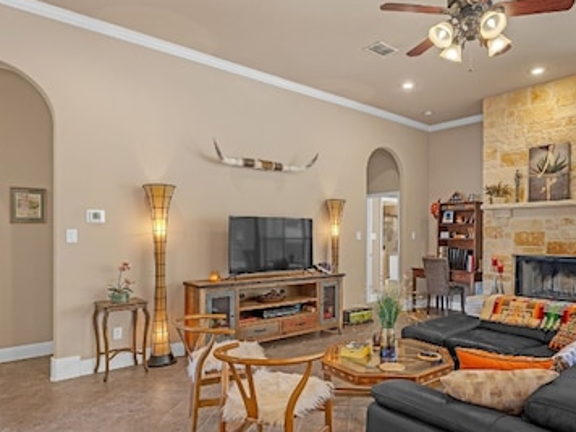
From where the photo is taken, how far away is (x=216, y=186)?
516cm

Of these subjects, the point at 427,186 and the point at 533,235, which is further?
the point at 427,186

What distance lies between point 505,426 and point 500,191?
4800 millimetres

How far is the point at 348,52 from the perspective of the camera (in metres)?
4.61

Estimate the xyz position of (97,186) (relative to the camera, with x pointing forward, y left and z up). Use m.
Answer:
(4.43, 1.75, 0.27)

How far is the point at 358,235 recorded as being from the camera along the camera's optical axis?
6.40 meters

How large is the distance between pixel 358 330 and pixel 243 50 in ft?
12.2

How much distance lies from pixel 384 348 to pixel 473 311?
3.84m

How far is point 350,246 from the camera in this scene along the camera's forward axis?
6328 mm

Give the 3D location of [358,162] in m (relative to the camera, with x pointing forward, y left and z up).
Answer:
(6.41, -1.12, 0.82)

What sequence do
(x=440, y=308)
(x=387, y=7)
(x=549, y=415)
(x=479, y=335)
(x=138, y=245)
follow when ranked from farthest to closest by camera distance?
(x=440, y=308) → (x=138, y=245) → (x=479, y=335) → (x=387, y=7) → (x=549, y=415)

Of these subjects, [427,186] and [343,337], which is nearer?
[343,337]

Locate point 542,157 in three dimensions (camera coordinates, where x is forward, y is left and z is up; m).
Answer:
(5.11, -3.38, 0.78)

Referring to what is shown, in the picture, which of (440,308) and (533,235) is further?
(440,308)

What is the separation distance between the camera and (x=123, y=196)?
4.57m

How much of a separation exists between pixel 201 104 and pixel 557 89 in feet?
14.5

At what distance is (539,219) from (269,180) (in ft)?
11.8

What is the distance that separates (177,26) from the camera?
4349 millimetres

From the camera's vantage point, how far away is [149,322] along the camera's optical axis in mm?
4567

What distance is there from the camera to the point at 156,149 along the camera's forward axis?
15.6 ft

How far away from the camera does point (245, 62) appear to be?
5114mm

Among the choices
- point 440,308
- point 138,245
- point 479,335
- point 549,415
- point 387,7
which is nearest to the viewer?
point 549,415

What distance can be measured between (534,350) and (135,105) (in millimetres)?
4373
